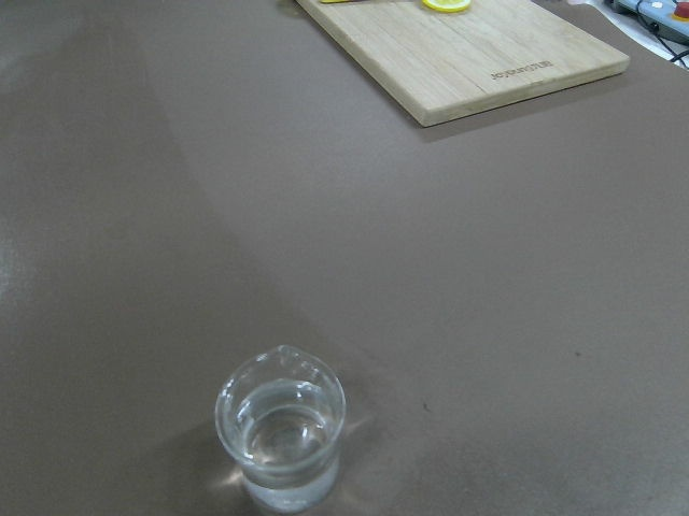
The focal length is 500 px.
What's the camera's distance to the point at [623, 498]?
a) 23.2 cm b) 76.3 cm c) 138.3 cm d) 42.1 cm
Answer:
a
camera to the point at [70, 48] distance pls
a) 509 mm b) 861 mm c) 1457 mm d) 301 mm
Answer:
a
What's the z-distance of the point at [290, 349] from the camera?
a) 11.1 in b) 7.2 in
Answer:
a
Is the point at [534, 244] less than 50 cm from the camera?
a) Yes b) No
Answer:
a
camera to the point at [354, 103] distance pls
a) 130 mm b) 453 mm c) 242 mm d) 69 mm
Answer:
b
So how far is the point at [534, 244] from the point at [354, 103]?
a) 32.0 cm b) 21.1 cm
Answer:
b
